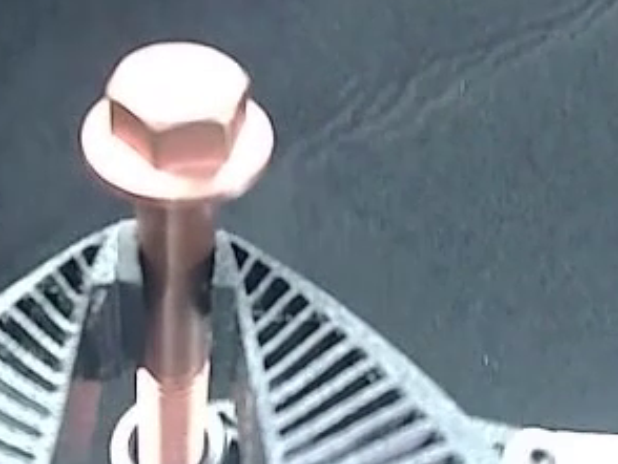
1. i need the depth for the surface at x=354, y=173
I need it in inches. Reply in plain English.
The surface at x=354, y=173 sits 16 inches from the camera.
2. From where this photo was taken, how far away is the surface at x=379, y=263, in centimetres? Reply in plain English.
The camera sees the surface at x=379, y=263 at a depth of 38 centimetres.
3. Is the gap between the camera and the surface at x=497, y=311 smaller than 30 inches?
yep
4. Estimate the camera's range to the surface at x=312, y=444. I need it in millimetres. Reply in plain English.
The surface at x=312, y=444 has a depth from the camera of 96 millimetres.
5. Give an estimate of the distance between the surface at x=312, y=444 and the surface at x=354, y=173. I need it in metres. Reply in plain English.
The Euclidean distance from the surface at x=312, y=444 to the surface at x=354, y=173 measures 0.32 metres.
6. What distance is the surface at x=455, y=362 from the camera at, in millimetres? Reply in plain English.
In this image, the depth of the surface at x=455, y=362 is roughly 364 millimetres.
